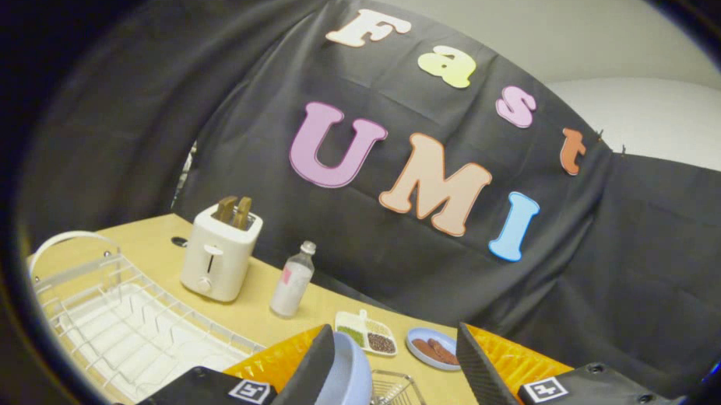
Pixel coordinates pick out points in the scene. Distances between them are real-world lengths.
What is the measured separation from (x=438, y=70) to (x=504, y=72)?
1.241 feet

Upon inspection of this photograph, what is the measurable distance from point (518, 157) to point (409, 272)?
2.490ft

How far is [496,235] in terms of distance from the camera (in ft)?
3.106

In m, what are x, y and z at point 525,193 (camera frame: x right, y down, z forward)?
(0.726, -0.066, 0.971)

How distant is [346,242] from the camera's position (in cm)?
92.6

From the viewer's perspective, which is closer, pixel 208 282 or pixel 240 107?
pixel 208 282

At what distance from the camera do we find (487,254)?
0.941 meters

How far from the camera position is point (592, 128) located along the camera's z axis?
102.5cm

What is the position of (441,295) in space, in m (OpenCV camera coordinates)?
(0.312, 0.423, 0.910)

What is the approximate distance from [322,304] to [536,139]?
3.981ft

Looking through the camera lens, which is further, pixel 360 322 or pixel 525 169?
pixel 525 169

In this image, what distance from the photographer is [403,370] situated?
0.451 metres

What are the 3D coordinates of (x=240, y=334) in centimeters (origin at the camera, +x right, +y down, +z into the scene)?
(-24.8, 28.0, 39.3)

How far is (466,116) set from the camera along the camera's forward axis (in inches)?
38.24

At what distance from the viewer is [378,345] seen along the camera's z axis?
0.514m

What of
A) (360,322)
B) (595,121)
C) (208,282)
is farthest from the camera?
(595,121)

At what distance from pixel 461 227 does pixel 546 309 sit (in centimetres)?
69.9

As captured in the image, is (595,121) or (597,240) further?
(595,121)

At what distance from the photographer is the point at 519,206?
0.953 metres

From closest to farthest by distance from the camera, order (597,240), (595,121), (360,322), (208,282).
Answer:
(208,282), (360,322), (597,240), (595,121)

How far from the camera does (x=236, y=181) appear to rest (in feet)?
2.969

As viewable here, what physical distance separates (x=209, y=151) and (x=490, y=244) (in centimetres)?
123.8

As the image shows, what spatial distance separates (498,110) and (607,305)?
3.863ft
